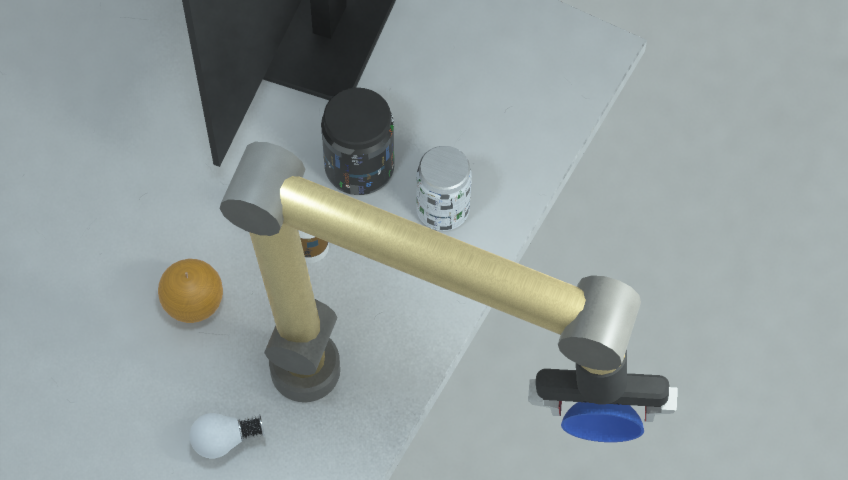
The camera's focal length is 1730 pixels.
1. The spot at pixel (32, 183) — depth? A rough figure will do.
roughly 2.1 m
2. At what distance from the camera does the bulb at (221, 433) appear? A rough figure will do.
roughly 1.9 m
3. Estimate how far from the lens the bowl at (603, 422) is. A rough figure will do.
roughly 1.9 m
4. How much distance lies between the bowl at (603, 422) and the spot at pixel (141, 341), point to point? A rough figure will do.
roughly 0.5 m
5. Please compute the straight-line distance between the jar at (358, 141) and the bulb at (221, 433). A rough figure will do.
roughly 0.4 m
